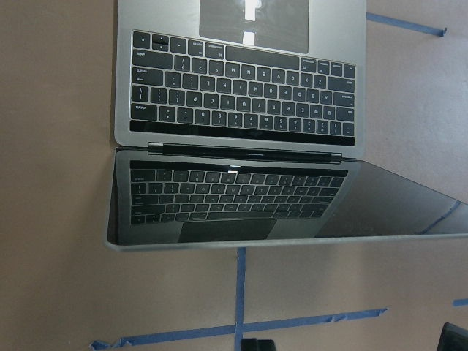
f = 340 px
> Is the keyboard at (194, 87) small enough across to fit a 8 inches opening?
yes
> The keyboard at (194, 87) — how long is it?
10.7 inches
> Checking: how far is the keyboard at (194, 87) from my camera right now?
14.5 inches
